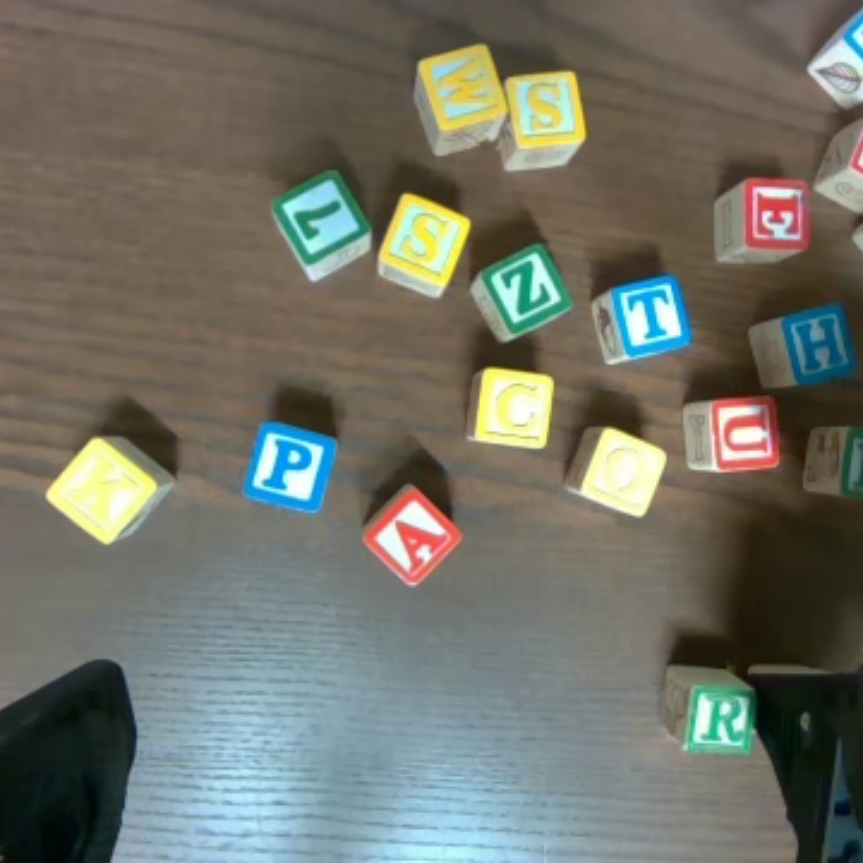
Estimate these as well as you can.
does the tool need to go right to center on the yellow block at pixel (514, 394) yes
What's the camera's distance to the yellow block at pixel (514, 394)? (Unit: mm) 319 millimeters
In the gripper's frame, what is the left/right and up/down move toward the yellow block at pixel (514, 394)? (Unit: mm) right 14 millimeters, then down 54 millimeters
